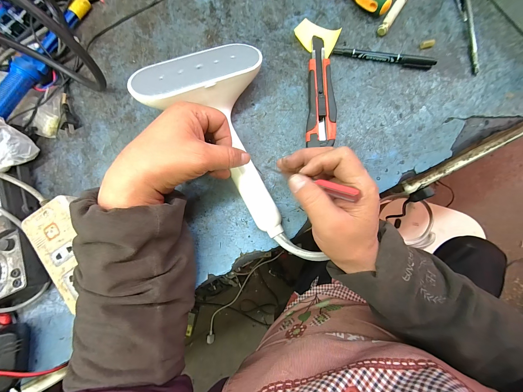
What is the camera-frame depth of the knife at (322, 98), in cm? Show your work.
Edge pixels: (320, 37), (319, 146)
True span across the view: about 15.3 cm
Apparent span = sqrt((320 - 319)^2 + (146 - 37)^2) = 109 px
Focal length: about 220 px
Distance = focal length * true span / apparent span = 220 * 15.3 / 109 = 30.9 cm
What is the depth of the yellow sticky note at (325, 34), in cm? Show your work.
Edge pixels: (294, 29), (335, 43)
True span across the view: about 6.4 cm
Apparent span = sqrt((335 - 294)^2 + (43 - 29)^2) = 43 px
Distance = focal length * true span / apparent span = 220 * 6.4 / 43 = 32.7 cm
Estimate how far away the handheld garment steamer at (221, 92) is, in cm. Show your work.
Edge pixels: (143, 67), (327, 259)
True span across the view: about 34.8 cm
Apparent span = sqrt((327 - 143)^2 + (259 - 67)^2) = 266 px
Distance = focal length * true span / apparent span = 220 * 34.8 / 266 = 28.8 cm
